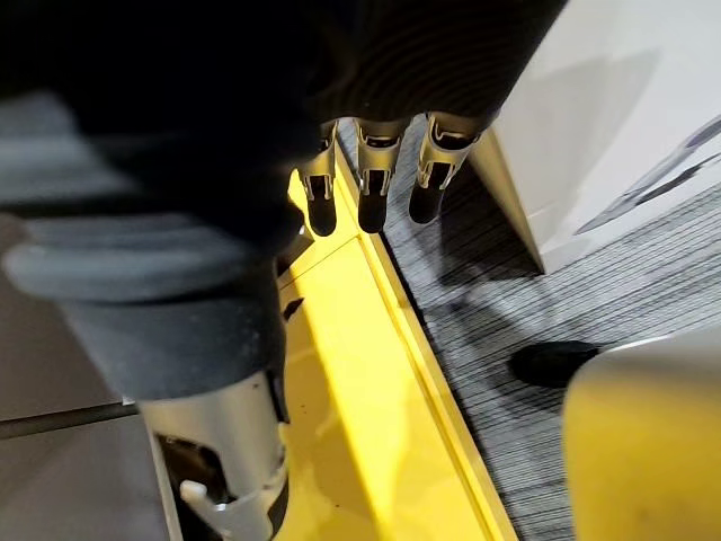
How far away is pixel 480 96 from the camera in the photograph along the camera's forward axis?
7.3 cm

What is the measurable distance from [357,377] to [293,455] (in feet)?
0.50

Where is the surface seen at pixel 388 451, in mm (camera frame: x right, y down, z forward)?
(48, 207, 418)

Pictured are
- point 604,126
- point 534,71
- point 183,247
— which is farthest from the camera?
point 604,126

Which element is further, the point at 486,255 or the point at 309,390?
the point at 486,255

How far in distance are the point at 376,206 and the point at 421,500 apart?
1.229 feet

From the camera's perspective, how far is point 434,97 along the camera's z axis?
0.07 meters

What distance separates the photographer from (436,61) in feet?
0.20

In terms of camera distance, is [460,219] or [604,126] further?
[460,219]

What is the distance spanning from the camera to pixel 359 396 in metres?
0.44

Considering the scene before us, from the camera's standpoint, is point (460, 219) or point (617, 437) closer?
point (617, 437)

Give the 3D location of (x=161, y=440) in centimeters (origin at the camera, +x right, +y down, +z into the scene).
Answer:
(-3.6, 3.0, 6.5)

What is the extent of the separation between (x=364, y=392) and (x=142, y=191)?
42.7 cm

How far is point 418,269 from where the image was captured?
2.119 ft

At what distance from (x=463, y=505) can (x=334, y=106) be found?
0.44 m

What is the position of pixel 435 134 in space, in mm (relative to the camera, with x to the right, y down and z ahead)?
(28, -48, 110)

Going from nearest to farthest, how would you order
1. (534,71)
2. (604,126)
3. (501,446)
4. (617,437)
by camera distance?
(617,437), (534,71), (604,126), (501,446)

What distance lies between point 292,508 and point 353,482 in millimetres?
107

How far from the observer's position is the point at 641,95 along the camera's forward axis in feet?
0.61

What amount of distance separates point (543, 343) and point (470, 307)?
0.12 m

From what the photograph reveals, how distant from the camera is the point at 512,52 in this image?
6.3 centimetres

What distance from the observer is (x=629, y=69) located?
0.524 feet

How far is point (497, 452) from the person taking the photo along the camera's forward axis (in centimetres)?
56.2
